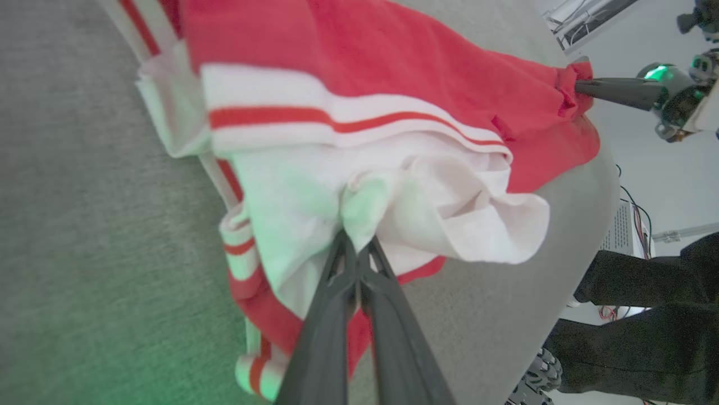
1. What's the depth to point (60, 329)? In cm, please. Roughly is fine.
8
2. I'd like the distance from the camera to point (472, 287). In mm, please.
191
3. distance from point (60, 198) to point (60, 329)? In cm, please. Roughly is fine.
4
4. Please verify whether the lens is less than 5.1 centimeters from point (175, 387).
Nope.
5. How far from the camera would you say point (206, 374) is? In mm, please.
97
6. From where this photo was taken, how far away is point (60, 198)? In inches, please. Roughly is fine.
4
